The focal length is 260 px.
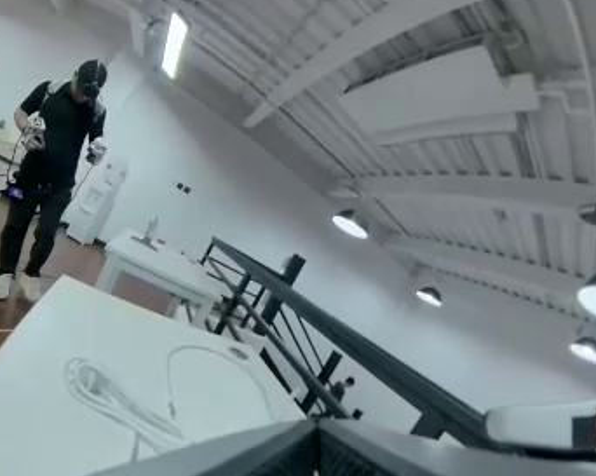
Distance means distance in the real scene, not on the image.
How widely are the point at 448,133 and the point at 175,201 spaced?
133.49 inches

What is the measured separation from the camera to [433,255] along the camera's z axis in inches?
173.63

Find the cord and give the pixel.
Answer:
(110,393)

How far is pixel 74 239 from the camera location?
9.400ft

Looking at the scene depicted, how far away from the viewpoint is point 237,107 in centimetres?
379.1

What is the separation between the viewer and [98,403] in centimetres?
24.4

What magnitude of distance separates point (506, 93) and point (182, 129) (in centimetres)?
369.5

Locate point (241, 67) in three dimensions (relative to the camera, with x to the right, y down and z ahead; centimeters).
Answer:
(-67.5, -210.1, 300.4)

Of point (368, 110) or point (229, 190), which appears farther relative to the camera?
point (229, 190)

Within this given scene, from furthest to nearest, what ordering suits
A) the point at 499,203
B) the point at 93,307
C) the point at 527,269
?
1. the point at 527,269
2. the point at 499,203
3. the point at 93,307

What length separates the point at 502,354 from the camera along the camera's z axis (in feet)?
12.49

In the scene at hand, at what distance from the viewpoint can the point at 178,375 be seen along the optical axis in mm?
431

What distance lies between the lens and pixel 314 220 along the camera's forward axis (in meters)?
4.57

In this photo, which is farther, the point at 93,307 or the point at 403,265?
the point at 403,265

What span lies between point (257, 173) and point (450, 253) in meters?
3.48

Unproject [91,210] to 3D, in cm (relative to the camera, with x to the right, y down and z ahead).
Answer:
(-264.2, -46.1, 293.4)

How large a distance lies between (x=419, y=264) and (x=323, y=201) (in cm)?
296.9

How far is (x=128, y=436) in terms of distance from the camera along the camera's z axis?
22.6cm
